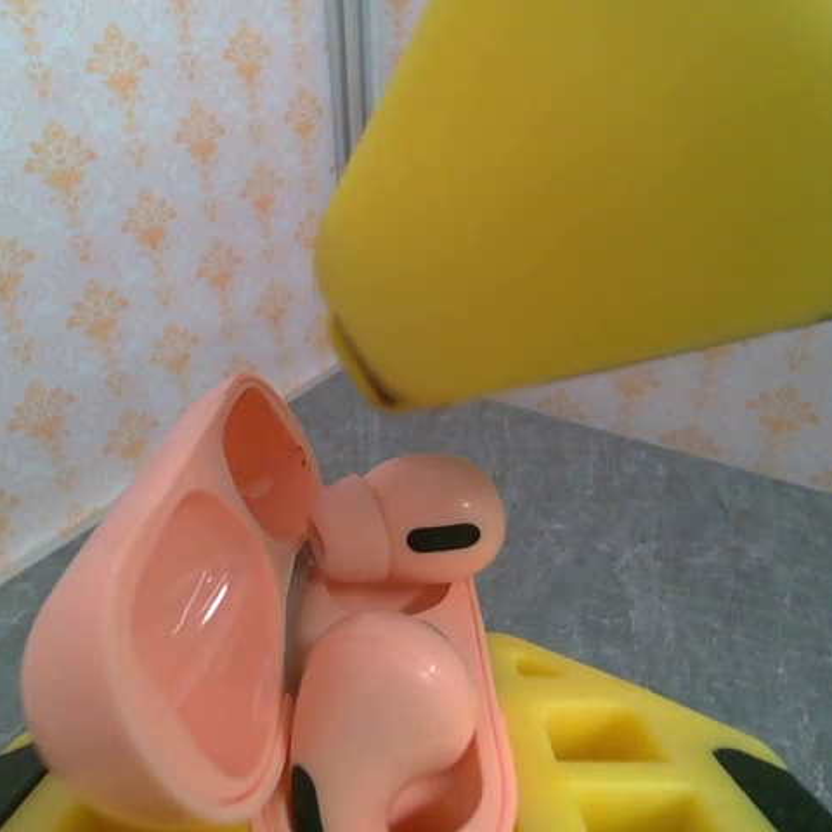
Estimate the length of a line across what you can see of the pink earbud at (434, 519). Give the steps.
Real size ≈ 2.2 cm
Edges: (311, 519), (505, 519)
Size in pixels = 505 − 311 = 194 px
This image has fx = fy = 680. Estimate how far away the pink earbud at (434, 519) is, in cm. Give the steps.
Depth = focal length × real size ÷ size in pixels = 680 × 2.2 ÷ 194 = 7.7 cm
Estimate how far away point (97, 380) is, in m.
0.598
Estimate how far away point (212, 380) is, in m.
0.711
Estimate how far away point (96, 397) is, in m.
0.601
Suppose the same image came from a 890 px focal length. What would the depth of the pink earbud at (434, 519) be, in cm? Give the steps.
Depth = focal length × real size ÷ size in pixels = 890 × 2.2 ÷ 194 = 10.1 cm
